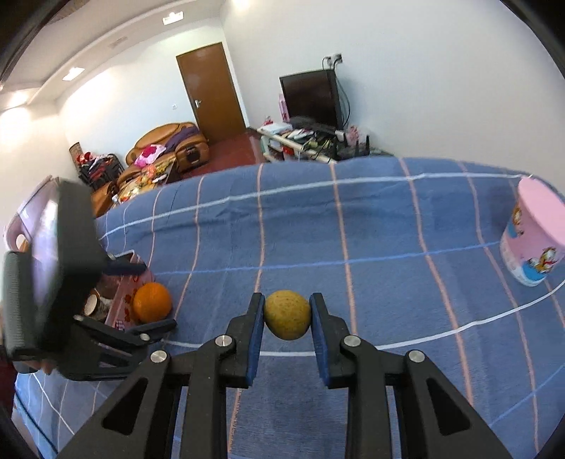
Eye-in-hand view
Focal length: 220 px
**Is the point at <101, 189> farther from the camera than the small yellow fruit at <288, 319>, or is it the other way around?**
the point at <101, 189>

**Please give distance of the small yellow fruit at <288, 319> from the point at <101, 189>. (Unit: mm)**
3849 millimetres

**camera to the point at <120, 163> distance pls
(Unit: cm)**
298.4 centimetres

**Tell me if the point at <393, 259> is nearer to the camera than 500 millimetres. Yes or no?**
yes

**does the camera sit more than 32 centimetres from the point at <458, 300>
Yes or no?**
no

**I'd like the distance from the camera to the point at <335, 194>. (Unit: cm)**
22.9 centimetres

